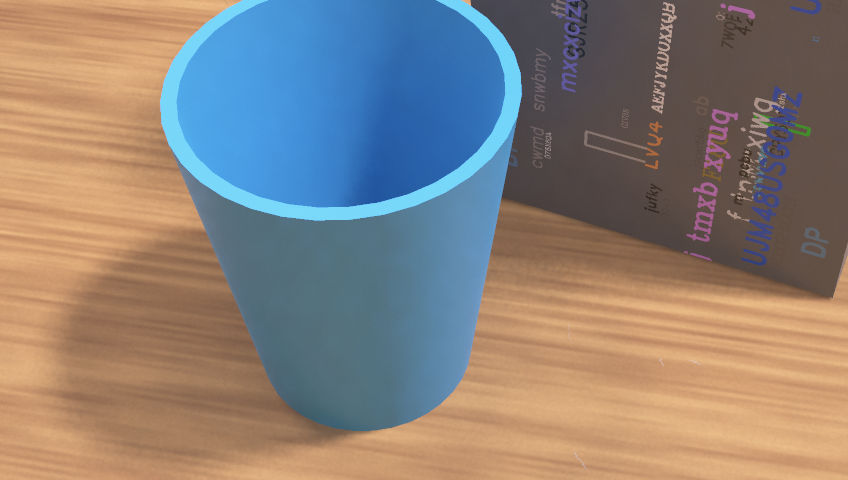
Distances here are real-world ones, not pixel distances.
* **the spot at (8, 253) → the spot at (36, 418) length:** 5.0 cm
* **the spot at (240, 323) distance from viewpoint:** 33.0 cm
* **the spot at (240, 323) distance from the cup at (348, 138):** 5.1 cm
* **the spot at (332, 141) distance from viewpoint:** 31.2 cm
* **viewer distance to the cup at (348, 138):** 31.2 cm
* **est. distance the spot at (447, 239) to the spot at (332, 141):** 5.9 cm
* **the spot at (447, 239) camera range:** 26.2 cm
